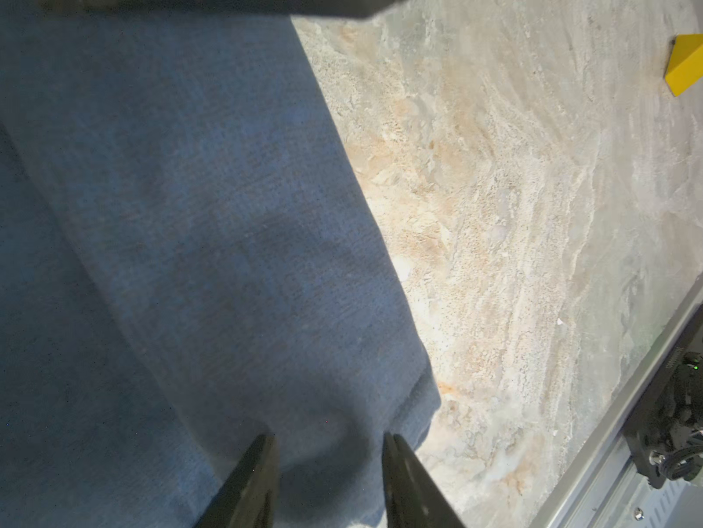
lateral correction for the cloth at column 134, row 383 ... 0.078 metres to the left
jaw tips to the cloth forward along the approach axis ... 0.021 metres
